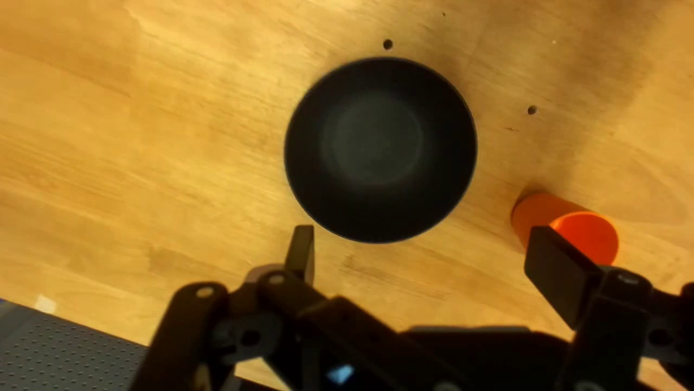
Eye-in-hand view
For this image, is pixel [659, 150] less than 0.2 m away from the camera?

no

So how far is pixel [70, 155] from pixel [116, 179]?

about 0.051 m

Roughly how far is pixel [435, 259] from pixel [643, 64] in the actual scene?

about 0.282 m

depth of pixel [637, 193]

about 0.429 m

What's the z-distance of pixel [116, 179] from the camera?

about 0.432 m

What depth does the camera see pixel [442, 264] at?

about 0.462 m

